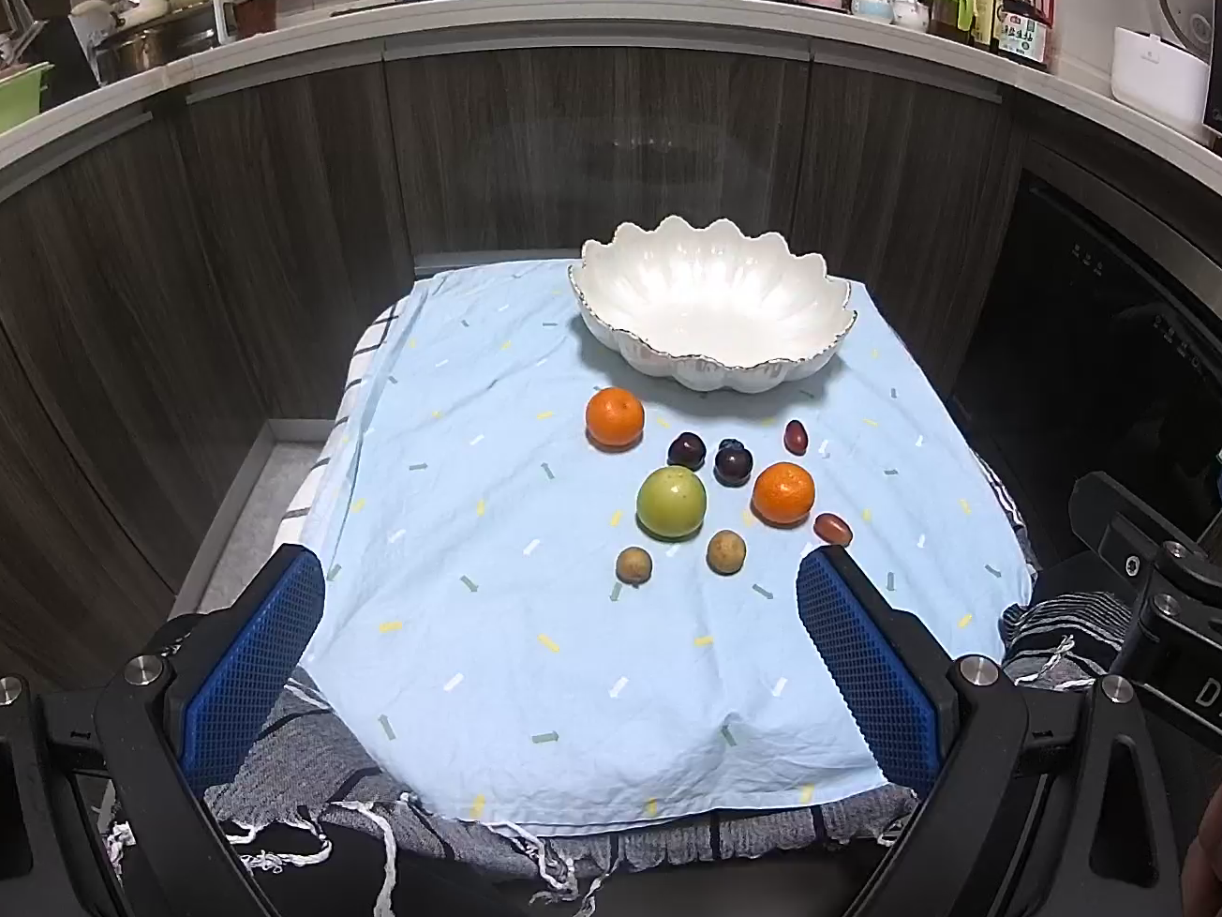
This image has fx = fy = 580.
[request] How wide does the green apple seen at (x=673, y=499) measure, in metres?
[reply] 0.046
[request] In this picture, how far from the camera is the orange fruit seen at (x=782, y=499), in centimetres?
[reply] 37.4
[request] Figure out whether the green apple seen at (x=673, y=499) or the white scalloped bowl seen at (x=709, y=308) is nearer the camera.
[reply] green apple
